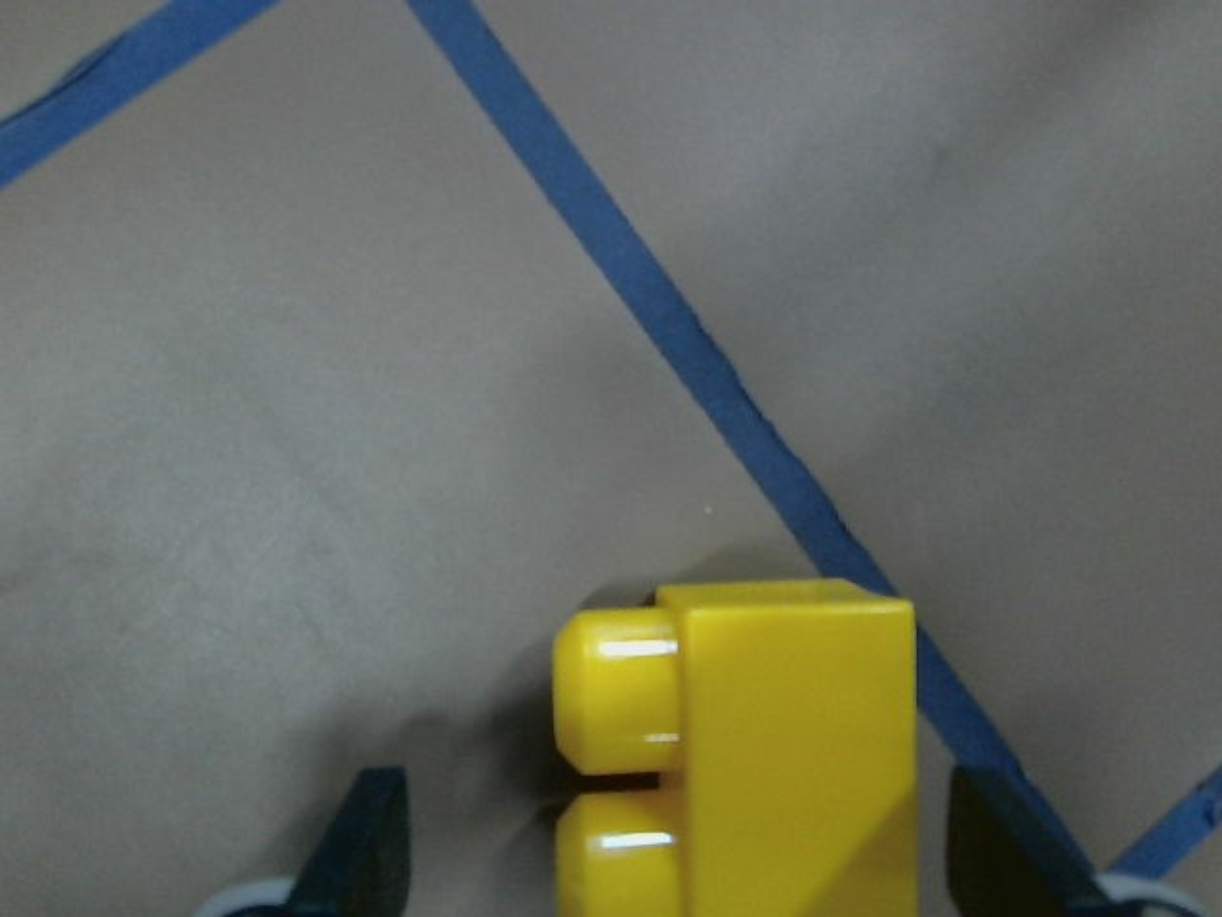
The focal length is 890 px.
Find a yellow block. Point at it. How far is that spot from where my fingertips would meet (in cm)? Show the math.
Where the fingertips would meet: at (684, 779), depth ≈ 16.0 cm
Yellow block: at (766, 696), depth ≈ 14.0 cm
Ahead = object depth - fingertip depth = 14.0 - 16.0 = -2.0 cm
Right of the fingertips ≈ 1.1 cm
Down from the fingertips ≈ -2.1 cm
Distance = sqrt(ahead^2 + right^2 + down^2) = sqrt((-2.0)^2 + 1.1^2 + (-2.1)^2) = 3.1 cm
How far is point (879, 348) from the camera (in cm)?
17.6
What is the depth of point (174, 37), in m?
0.16
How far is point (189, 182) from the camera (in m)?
0.16
